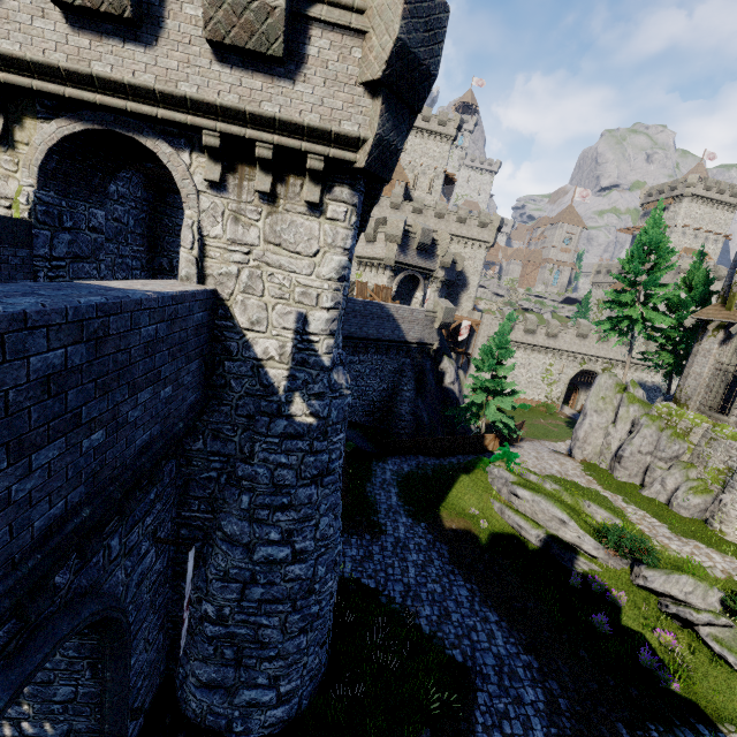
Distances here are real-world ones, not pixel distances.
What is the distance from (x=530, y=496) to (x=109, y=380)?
2035 cm

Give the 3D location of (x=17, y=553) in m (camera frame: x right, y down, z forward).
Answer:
(-3.36, 1.77, 3.53)

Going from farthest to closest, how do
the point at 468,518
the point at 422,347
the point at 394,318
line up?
the point at 422,347 > the point at 394,318 > the point at 468,518

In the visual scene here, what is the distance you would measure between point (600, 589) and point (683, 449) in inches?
457

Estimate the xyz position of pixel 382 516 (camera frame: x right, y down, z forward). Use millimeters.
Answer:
(759, 7805, 19438)

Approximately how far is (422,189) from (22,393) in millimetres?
64193

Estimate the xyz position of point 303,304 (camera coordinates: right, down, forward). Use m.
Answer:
(-1.46, -1.43, 8.24)

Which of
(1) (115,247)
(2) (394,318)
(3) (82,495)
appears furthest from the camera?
(2) (394,318)

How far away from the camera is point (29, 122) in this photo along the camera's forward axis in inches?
278

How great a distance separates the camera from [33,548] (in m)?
3.74

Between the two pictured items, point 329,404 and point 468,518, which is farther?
point 468,518

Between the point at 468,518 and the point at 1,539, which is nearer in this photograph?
the point at 1,539

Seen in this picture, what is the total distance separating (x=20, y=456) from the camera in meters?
3.36

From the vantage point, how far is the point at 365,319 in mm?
25469

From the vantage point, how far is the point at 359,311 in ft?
82.1

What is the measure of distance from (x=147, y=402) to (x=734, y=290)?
29.8m

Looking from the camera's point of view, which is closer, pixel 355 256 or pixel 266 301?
pixel 266 301

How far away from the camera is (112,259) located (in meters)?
12.6

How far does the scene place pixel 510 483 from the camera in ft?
69.2

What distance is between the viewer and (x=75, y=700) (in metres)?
7.37

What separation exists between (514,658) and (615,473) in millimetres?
15761

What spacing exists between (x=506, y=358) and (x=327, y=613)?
71.1ft

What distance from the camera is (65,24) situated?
20.9 feet
